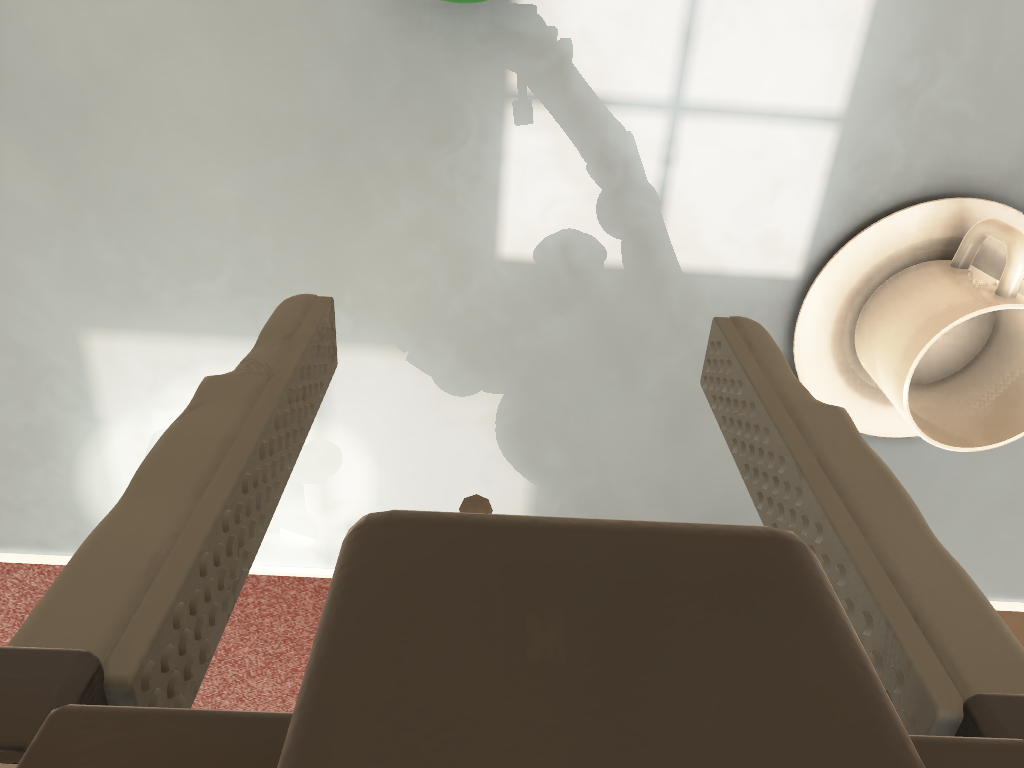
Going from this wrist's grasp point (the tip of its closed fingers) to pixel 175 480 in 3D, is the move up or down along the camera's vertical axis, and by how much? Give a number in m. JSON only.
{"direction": "down", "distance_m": 0.023}

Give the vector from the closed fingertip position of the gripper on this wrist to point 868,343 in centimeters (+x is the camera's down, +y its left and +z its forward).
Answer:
(-1.7, -23.5, 34.0)

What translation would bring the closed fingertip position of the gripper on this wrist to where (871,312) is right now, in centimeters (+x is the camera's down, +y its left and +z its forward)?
(-3.8, -23.7, 34.2)

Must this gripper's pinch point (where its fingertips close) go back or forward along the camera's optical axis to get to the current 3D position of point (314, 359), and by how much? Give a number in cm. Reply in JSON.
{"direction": "back", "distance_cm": 2.1}

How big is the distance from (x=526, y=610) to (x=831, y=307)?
52.9 centimetres

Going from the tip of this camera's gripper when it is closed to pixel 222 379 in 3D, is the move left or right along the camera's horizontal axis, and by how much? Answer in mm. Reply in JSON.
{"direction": "left", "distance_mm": 50}

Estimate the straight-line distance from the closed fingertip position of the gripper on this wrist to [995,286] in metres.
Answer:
0.413

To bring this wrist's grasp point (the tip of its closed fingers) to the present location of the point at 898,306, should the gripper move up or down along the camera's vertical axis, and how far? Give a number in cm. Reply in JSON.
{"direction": "up", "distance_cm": 4.0}

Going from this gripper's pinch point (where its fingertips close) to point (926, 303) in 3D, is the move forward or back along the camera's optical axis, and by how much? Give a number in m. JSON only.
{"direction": "forward", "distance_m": 0.299}

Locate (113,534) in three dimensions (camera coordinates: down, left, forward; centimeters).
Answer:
(1.8, 4.8, 9.3)

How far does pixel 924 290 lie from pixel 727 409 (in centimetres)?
39.7

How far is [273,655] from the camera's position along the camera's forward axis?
1822 mm

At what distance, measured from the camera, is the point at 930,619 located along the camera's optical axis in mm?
88

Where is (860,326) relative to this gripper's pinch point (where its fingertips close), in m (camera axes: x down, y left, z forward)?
(-0.030, -0.235, 0.353)

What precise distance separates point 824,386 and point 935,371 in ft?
0.252

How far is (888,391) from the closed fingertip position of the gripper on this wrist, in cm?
39.9

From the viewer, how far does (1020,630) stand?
5.840 feet

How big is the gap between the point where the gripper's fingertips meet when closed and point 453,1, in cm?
24.9

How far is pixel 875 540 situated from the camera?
3.95 inches

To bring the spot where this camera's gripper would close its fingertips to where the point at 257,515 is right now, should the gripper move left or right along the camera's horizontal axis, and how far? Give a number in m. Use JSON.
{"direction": "left", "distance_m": 0.041}
